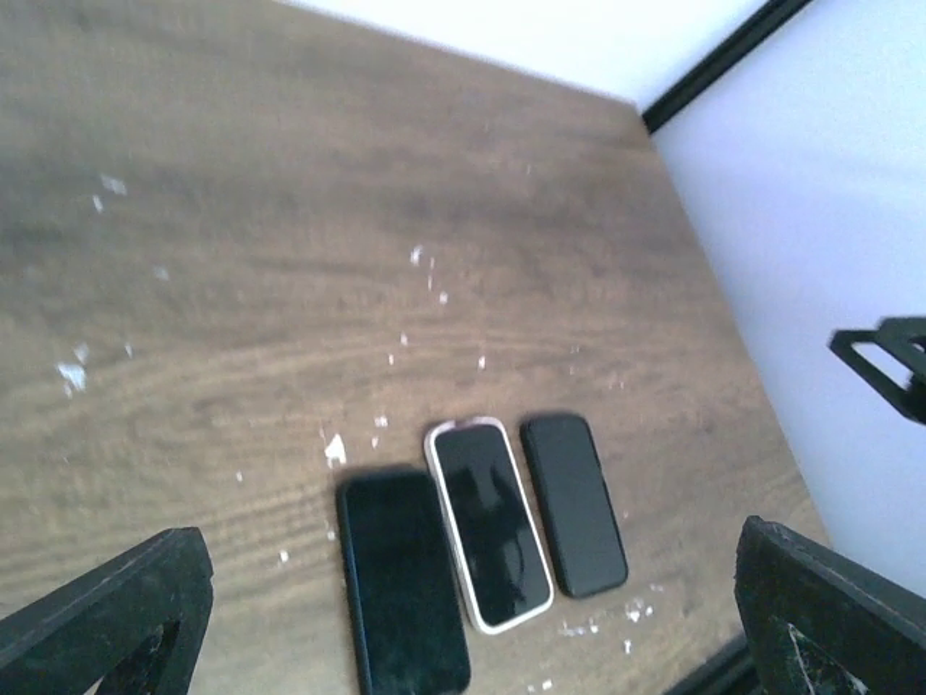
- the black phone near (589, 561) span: 0.152 m
